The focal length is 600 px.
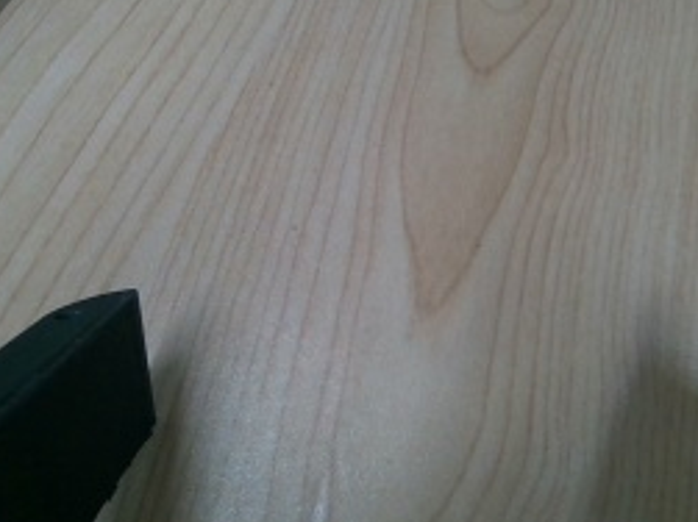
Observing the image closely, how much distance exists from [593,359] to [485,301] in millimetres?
19

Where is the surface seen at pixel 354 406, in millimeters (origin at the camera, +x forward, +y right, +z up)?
(89, 1, -22)

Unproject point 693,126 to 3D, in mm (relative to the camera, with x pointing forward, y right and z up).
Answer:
(112, 66, 26)

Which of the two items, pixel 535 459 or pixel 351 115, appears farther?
pixel 351 115

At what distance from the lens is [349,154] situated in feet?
0.364

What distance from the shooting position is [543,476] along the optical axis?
83mm

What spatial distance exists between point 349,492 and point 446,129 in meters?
0.067

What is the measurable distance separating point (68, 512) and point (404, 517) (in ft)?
0.138

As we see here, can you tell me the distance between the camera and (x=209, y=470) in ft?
0.279

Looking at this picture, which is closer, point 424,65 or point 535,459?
point 535,459

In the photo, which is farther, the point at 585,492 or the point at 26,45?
the point at 26,45

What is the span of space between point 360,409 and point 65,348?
4.2cm

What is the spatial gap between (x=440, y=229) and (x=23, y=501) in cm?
7.1

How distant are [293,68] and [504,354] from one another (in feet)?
0.231

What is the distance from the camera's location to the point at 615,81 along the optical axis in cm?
11.8

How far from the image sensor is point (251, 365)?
0.092m

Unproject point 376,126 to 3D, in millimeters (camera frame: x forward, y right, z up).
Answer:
(114, 5, 25)

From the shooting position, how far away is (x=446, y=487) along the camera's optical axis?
8.3 centimetres

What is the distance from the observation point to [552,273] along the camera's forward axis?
3.86 inches

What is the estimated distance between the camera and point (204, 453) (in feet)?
0.283

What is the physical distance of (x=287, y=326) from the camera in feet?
0.312
